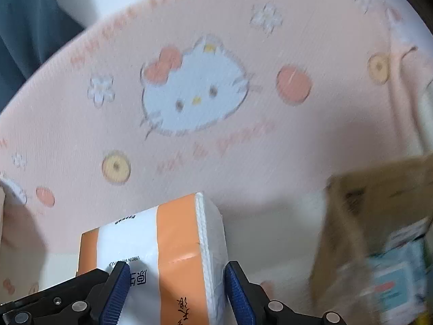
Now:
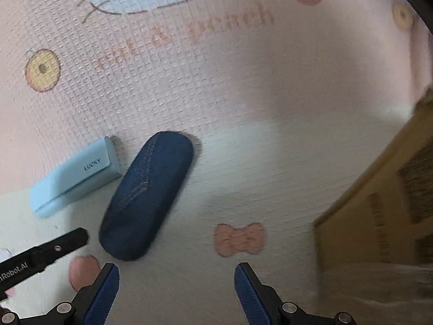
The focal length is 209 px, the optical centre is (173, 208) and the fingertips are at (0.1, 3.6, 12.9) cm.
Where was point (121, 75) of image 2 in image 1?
[173, 179]
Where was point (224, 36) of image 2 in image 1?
[241, 147]
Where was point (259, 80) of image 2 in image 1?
[268, 176]
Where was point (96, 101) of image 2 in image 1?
[156, 197]
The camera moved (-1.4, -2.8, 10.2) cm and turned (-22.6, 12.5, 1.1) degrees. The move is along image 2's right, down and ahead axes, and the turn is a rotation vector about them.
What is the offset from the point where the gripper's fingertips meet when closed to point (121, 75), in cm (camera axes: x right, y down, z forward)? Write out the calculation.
In image 1: (173, 179)
Lens distortion: too large to triangulate
Depth by eye ≈ 20.0 cm
Right of the camera ≈ -6.1 cm
Down from the camera ≈ -15.5 cm
From the fingertips = (right, down, depth) − fingertips = (-6.1, -15.5, 20.0) − (0.1, 3.6, 12.9) = (-6.2, -19.1, 7.1) cm
Is that point where the fingertips would close? no
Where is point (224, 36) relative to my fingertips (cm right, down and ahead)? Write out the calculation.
In image 1: (241, 147)
Lens distortion: too large to triangulate
Depth by eye ≈ 16.0 cm
Right of the camera ≈ 5.5 cm
Down from the camera ≈ -18.4 cm
From the fingertips = (right, down, depth) − fingertips = (5.5, -18.4, 16.0) − (0.1, 3.6, 12.9) = (5.4, -22.0, 3.1) cm
Is that point where the fingertips would close? no
